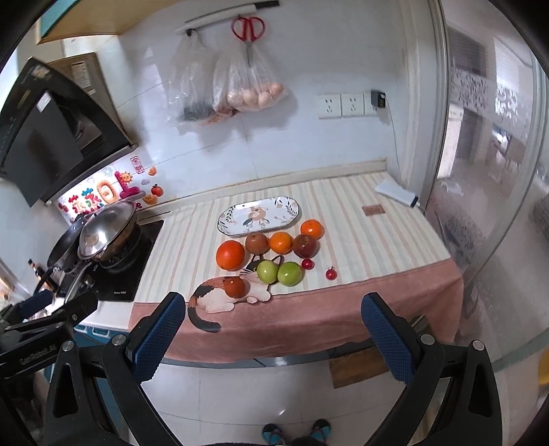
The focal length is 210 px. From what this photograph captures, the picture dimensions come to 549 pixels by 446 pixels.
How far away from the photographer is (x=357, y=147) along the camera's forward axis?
0.737m

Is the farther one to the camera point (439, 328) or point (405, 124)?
point (405, 124)

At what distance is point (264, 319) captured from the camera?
0.466 m

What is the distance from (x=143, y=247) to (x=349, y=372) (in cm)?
104.9

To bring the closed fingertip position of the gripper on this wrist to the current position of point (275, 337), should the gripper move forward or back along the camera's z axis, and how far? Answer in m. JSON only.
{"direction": "forward", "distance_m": 0.342}

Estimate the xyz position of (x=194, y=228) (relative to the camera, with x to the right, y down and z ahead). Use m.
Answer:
(-0.293, -0.018, 0.758)

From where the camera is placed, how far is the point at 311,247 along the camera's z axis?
0.541 m

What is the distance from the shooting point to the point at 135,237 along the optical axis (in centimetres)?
69.0

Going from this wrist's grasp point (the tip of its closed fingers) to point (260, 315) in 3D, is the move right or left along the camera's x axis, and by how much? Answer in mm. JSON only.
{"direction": "left", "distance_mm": 28}

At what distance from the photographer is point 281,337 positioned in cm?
47.0

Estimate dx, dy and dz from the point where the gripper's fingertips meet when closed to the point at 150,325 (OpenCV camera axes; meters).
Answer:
(-0.058, 0.006, -0.049)

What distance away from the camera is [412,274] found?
45.5 cm

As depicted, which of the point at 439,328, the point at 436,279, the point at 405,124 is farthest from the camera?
the point at 405,124

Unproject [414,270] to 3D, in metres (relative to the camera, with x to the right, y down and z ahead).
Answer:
(0.374, 0.097, 0.462)

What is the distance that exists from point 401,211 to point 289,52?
2.084 feet

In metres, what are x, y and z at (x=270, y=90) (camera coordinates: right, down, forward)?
(-0.005, -0.417, 0.521)

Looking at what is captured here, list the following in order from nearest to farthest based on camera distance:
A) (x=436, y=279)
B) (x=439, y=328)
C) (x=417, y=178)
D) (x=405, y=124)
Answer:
(x=436, y=279) → (x=439, y=328) → (x=405, y=124) → (x=417, y=178)

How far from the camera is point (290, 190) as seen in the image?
809 millimetres

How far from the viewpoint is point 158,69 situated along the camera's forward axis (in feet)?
1.537

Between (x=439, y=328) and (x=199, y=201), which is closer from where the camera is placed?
(x=439, y=328)

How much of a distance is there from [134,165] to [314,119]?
736 mm

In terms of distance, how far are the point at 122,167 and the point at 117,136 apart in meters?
0.216

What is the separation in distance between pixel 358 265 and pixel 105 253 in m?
0.793

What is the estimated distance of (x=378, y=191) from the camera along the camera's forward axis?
69.0 cm

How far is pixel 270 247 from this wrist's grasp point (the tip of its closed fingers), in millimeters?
466

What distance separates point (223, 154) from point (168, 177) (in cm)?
26.0
